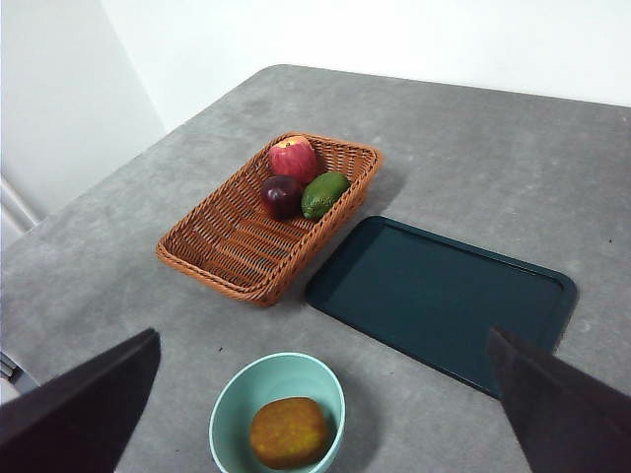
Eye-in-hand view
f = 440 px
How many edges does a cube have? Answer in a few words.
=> It has twelve edges.
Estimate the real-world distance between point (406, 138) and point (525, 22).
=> 24.5 cm
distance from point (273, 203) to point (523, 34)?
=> 47.8 cm
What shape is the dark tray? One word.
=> Rectangular
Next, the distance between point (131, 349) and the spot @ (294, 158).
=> 53.4 cm
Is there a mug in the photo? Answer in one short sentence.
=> No, there is no mug in view.
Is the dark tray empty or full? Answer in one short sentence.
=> The dark tray is empty.
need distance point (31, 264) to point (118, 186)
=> 19.4 cm
